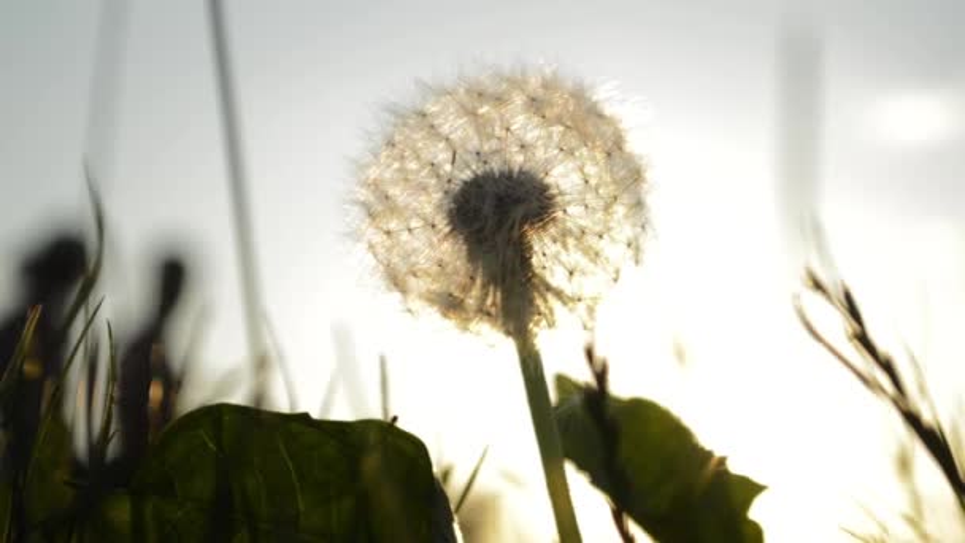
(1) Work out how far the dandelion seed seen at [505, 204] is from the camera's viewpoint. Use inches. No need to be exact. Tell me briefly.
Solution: The distance between the lens and the dandelion seed seen at [505, 204] is 9 in.
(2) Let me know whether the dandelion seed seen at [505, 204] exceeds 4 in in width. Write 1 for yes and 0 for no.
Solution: 0
